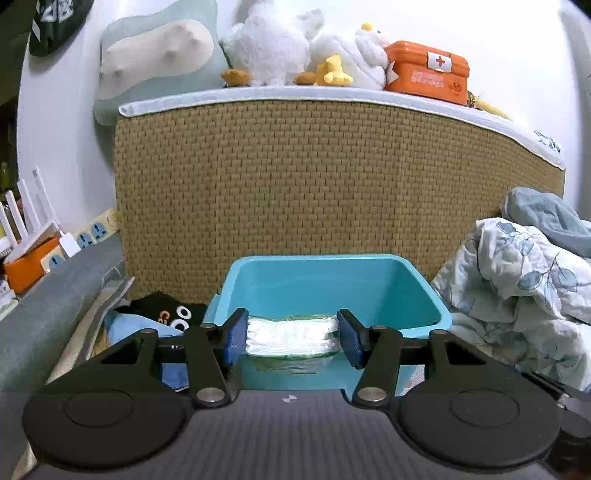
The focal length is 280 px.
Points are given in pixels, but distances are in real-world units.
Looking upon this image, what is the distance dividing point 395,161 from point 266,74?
0.300 meters

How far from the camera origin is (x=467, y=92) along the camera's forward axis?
1.528ft

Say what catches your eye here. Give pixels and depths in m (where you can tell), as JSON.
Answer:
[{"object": "woven headboard", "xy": [314, 177], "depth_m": 0.469}, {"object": "orange first-aid box", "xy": [425, 72], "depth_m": 0.445}, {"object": "green-and-white tissue pack", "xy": [292, 342], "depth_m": 0.135}, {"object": "grey ledge", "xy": [48, 307]}, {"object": "crumpled floral quilt", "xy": [517, 288], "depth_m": 0.279}, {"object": "teal plastic bin", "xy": [332, 281], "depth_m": 0.414}]

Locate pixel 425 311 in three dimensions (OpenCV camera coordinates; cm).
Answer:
(16.7, 8.0, 31.2)

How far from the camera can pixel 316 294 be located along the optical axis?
1.377 ft

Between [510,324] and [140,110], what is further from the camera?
[140,110]

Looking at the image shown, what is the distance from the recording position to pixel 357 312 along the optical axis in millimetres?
434

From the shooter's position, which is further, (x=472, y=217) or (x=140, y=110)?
(x=472, y=217)

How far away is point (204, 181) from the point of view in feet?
1.496

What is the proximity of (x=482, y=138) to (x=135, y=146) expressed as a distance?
70.2cm

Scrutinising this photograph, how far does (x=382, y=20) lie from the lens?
0.484m

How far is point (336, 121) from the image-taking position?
441mm

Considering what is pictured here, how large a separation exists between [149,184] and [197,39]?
30.9 cm

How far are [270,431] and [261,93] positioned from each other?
47.8 centimetres

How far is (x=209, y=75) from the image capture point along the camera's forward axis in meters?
0.451

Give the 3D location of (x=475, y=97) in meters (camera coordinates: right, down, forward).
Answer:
(0.481, -0.395, 0.526)

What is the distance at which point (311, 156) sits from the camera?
0.459 metres

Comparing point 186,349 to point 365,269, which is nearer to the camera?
point 186,349
